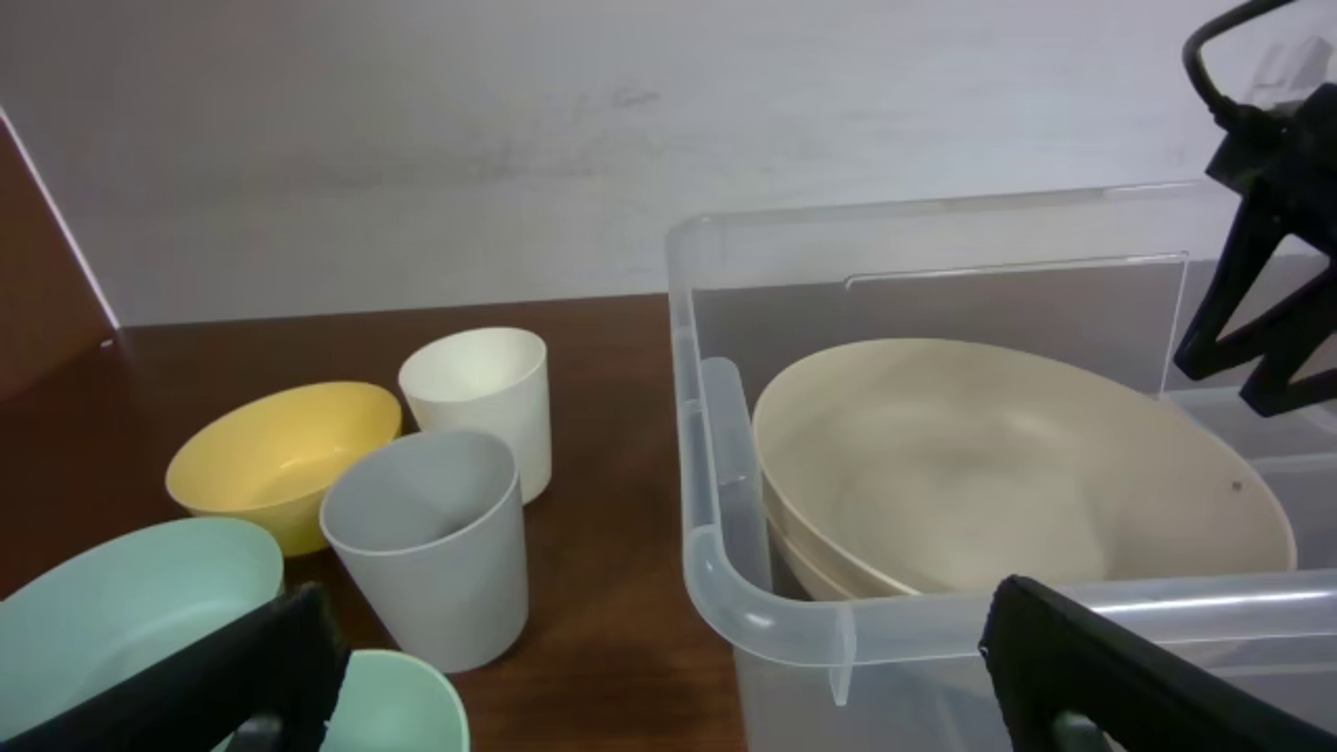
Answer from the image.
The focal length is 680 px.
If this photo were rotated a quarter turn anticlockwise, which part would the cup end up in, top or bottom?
Bottom

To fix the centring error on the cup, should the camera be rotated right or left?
Left

